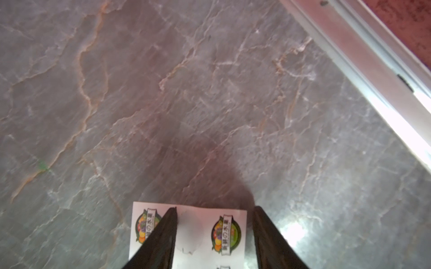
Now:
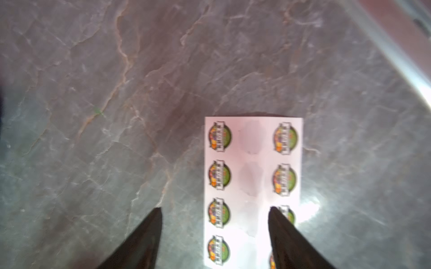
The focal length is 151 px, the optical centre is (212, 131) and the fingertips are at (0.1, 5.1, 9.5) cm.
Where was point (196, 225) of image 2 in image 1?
out of view
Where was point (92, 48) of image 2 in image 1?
[44, 86]
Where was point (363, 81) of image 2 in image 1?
[361, 139]
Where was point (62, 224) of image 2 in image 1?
out of view
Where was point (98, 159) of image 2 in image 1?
[38, 233]
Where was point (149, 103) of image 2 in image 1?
[115, 158]
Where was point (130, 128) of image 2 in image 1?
[88, 190]
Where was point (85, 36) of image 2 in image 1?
[35, 71]
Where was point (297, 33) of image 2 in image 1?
[291, 85]
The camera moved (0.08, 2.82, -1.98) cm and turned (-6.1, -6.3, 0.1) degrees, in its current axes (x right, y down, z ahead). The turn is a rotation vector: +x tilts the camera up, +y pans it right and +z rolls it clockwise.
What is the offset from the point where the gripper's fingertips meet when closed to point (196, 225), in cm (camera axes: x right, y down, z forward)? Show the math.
Same point in image 1: out of view, so can't triangulate
Depth by eye ≈ 12.9 cm
Right of the camera ≈ -1.4 cm
Down from the camera ≈ 7.5 cm
From the fingertips = (right, down, depth) − fingertips = (-1.4, 7.5, 12.9) − (0.1, 5.1, 9.5) = (-1.5, 2.4, 3.4) cm
Between the fingers? no
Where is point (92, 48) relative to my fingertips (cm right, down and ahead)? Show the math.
Same point in image 1: (44, 86)
Lens distortion: small, but non-square pixels can throw off triangulation
Depth by eye ≈ 13.4 cm
Right of the camera ≈ -10.7 cm
Down from the camera ≈ -6.9 cm
From the fingertips = (right, down, depth) − fingertips = (-10.7, -6.9, 13.4) − (0.1, 5.1, 9.5) = (-10.8, -12.0, 3.9) cm
Between the fingers? no
